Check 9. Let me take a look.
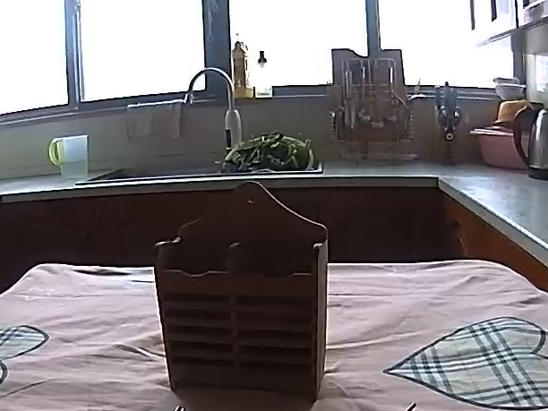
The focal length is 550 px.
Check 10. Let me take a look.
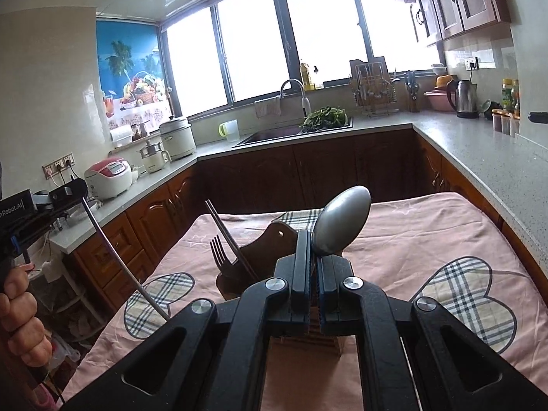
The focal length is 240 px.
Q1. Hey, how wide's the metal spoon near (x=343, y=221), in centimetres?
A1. 1.9

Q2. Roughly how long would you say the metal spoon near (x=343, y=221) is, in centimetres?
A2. 3.6

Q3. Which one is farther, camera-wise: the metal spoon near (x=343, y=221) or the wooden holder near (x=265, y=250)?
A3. wooden holder

